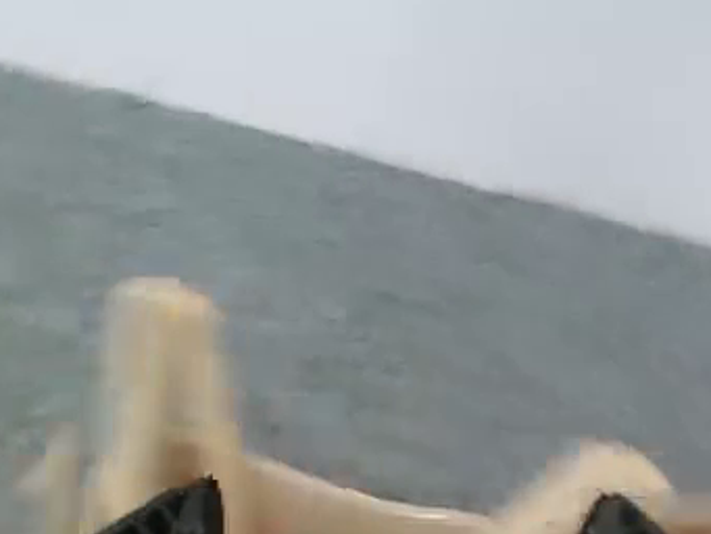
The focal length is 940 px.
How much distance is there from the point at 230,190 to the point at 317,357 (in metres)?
0.10

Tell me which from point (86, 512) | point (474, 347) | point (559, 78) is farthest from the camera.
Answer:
point (559, 78)

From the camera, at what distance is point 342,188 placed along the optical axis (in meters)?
0.45

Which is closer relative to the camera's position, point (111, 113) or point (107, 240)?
point (107, 240)

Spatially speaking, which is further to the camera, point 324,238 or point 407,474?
point 324,238

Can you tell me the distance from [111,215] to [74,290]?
1.83 inches

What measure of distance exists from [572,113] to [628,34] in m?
0.04

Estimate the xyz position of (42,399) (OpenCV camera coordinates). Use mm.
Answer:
(-114, 48, 336)

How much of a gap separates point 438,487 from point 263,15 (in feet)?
0.79

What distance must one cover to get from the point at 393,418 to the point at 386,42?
18.9 cm

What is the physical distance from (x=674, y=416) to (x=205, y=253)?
8.31 inches

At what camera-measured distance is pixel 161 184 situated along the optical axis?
0.43 meters

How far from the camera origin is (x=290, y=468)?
1.118 ft

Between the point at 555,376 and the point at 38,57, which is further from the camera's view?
the point at 38,57

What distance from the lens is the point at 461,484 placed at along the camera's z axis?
0.35 m

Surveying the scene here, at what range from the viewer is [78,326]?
36.2cm

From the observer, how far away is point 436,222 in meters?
0.45

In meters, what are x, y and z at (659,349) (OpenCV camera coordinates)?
(0.136, 0.037, 0.429)

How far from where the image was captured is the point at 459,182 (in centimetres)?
47.9

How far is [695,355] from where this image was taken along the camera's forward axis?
43.1 cm

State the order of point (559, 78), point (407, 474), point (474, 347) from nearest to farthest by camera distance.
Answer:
point (407, 474)
point (474, 347)
point (559, 78)

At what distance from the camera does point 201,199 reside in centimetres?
42.6

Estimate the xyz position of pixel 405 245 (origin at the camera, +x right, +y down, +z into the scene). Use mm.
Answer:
(23, -10, 437)
